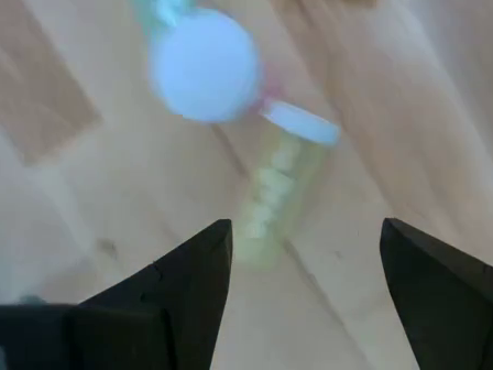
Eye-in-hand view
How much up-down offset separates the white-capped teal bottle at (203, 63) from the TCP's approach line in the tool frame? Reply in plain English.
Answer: Go 5.0 cm up.
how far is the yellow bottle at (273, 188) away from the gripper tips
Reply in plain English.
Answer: Estimated at 4.6 cm.
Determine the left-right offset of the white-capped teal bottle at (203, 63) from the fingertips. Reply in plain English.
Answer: Maybe 2.7 cm to the left.
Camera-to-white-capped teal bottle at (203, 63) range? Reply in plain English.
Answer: Depth: 8.5 cm.
